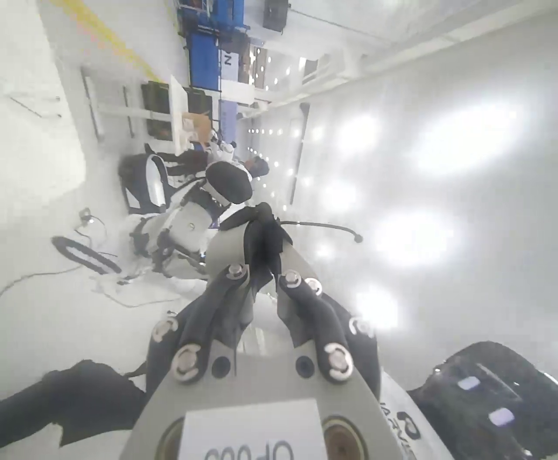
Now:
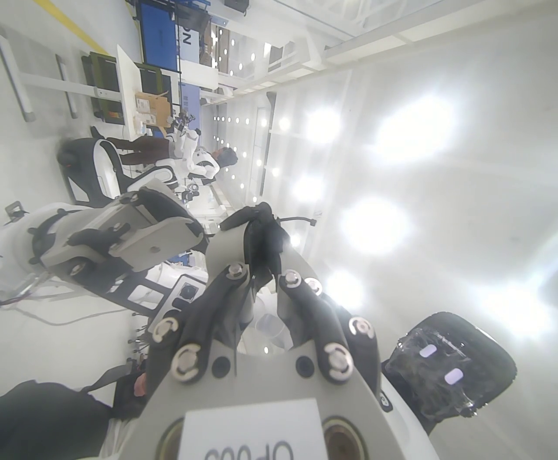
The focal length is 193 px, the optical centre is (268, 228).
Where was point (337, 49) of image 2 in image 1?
[375, 56]
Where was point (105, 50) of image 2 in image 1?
[160, 78]
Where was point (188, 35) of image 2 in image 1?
[229, 57]
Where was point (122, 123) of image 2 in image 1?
[170, 139]
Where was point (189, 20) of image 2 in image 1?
[231, 44]
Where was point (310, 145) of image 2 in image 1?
[343, 154]
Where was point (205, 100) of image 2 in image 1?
[242, 114]
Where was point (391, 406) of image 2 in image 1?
[418, 433]
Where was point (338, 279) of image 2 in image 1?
[371, 293]
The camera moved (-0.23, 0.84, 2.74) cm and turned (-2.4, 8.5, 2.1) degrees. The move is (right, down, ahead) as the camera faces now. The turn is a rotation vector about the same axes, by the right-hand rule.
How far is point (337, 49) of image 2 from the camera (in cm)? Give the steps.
Match in image 1: (375, 56)
Lens distortion: small
Corrected for the turn = (375, 56) rotated by (2.4, -8.5, -2.1) degrees = (337, 50)
Shift in y = 50 − 49 = 1 px, too small to triangulate
Depth ≈ 465.6 cm
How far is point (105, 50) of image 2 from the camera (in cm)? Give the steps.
Match in image 1: (160, 78)
Lens distortion: small
Corrected for the turn = (160, 78) rotated by (2.4, -8.5, -2.1) degrees = (107, 52)
Shift in x = 107 − 105 = 2 px, too small to triangulate
Depth ≈ 265.4 cm
